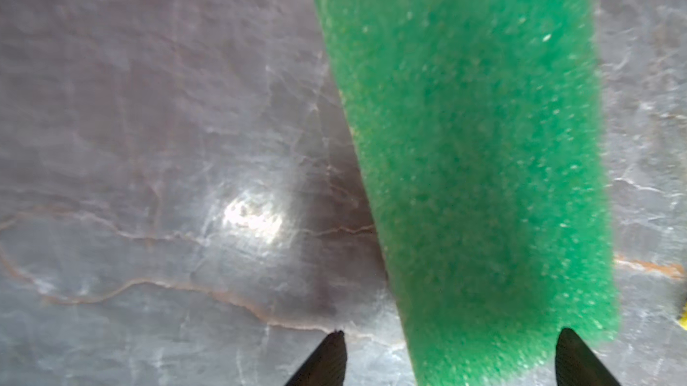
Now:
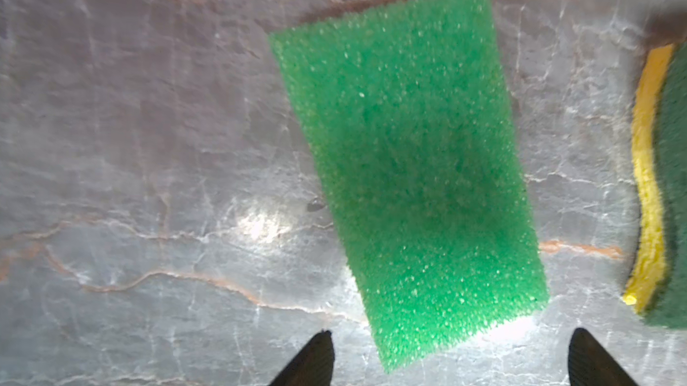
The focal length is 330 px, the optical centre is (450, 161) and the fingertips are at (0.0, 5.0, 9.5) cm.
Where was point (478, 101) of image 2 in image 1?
[563, 86]
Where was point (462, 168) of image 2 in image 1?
[537, 168]
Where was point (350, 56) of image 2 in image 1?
[414, 16]
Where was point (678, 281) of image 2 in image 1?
out of view
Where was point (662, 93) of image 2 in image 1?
out of view
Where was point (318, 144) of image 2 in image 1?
[364, 128]
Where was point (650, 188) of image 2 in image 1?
out of view
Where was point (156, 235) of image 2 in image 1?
[144, 235]
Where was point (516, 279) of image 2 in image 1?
[585, 304]
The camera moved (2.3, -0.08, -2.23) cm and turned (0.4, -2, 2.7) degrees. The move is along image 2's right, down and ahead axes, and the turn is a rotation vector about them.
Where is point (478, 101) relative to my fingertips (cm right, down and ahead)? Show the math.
Match in image 1: (563, 86)
Lens distortion: small
With the camera's turn undone = (563, 86) rotated by (-0.4, 2, -2.7) degrees = (572, 82)
Parallax in x = 572 - 478 = 94 px
Pixels from centre = 572 - 450 = 122 px
Depth = (focal length * move right - pixels from centre * move ahead) / parallax = (330 * 2.3 - 122 * (-2.23)) / 94 = (759 - (-272.06)) / 94 = 1031.06 / 94 = 11.0 cm
Right of the camera = (x - centre x) * depth / focal length = (478 - 450) * 11.0 / 330 = 0.9 cm
Down from the camera = (y - centre y) * depth / focal length = (101 - 161) * 11.0 / 330 = -2.0 cm
From the fingertips = (right, down, depth) - fingertips = (0.9, -2.0, 11.0) - (0.0, 5.0, 9.5) = (0.9, -7.0, 1.5) cm
Between the fingers? no
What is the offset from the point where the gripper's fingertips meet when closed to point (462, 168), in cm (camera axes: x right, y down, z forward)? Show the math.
Match in image 1: (537, 168)
Lens distortion: small
With the camera's turn undone = (537, 168) rotated by (-0.4, 2, -2.7) degrees = (550, 166)
Parallax in x = 550 - 462 = 88 px
Pixels from centre = 550 - 450 = 100 px
Depth = (focal length * move right - pixels from centre * move ahead) / parallax = (330 * 2.3 - 100 * (-2.23)) / 88 = (759 - (-223)) / 88 = 982 / 88 = 11.2 cm
Right of the camera = (x - centre x) * depth / focal length = (462 - 450) * 11.2 / 330 = 0.4 cm
Down from the camera = (y - centre y) * depth / focal length = (168 - 161) * 11.2 / 330 = 0.2 cm
From the fingertips = (right, down, depth) - fingertips = (0.4, 0.2, 11.2) - (0.0, 5.0, 9.5) = (0.4, -4.8, 1.7) cm
Between the fingers? no
